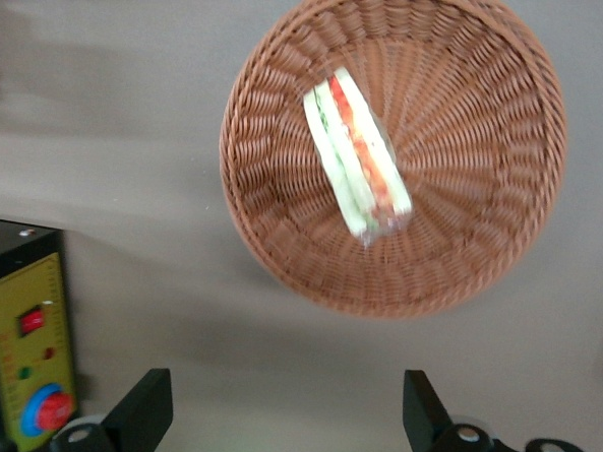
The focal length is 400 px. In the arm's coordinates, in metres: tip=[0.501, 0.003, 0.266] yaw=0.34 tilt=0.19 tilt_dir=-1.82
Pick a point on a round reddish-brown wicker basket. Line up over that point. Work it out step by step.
Round reddish-brown wicker basket: at (456, 76)
Going straight down, the gripper lands at: (332, 221)
Gap right in the picture ≈ 0.109 m
Gap up in the picture ≈ 0.135 m
Picture right, in the arm's axes = (cos(yaw), sin(yaw)) = (cos(0.34), sin(0.34)) = (0.943, 0.333)
Picture up, in the arm's axes = (-sin(yaw), cos(yaw)) = (-0.333, 0.943)
Move = gap right × picture right + gap up × picture up = 0.109 × (0.943, 0.333) + 0.135 × (-0.333, 0.943) = (0.058, 0.164) m
New position = tip + move = (0.501, 0.003) + (0.058, 0.164) = (0.559, 0.167) m
Length of the move = √(0.058² + 0.164²) = 0.174 m
Lined up before moving (within 0.02 m)? 0.174 ≥ 0.02, so no
